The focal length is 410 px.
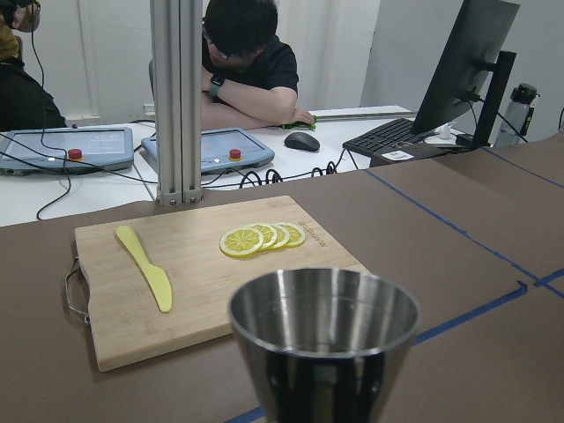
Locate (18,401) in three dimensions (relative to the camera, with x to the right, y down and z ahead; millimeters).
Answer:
(-226, 160, 347)

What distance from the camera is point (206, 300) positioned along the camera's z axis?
0.453 meters

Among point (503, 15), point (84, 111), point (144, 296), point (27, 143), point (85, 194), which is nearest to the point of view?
point (144, 296)

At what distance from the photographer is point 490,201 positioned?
2.626 feet

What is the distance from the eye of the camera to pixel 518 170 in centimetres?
96.3

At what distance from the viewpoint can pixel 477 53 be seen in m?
1.048

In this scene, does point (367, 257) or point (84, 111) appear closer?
point (367, 257)

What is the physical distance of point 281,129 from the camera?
1.353 meters

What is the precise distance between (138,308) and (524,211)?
2.320 ft

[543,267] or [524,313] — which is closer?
[524,313]

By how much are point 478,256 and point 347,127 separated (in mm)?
901

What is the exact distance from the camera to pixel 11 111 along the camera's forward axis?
124.4 centimetres

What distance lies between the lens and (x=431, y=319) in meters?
0.491

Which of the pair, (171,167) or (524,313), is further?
(171,167)

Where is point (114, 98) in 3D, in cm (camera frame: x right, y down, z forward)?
(-96.7, -66.4, 235.2)

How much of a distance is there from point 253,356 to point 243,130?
1082mm

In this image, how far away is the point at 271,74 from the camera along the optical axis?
1.353m

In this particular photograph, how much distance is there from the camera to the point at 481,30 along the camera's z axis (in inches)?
38.80

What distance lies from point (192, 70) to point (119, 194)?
1.377 feet

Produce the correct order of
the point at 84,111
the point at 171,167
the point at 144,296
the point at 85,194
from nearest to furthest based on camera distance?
the point at 144,296, the point at 171,167, the point at 85,194, the point at 84,111

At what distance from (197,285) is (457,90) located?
35.77 inches

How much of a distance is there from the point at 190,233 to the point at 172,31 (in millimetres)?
264

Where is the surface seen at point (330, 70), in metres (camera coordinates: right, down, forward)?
(0.299, -0.899, 2.576)
